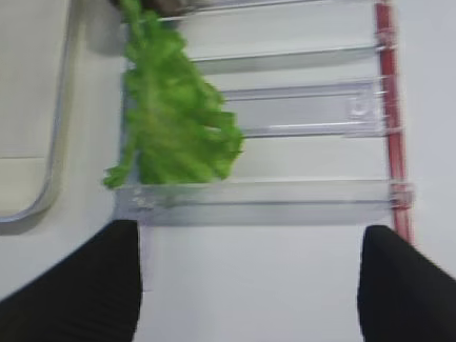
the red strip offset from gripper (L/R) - right by 9 centimeters
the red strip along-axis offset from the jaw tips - 25 centimeters
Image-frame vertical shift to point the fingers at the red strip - up
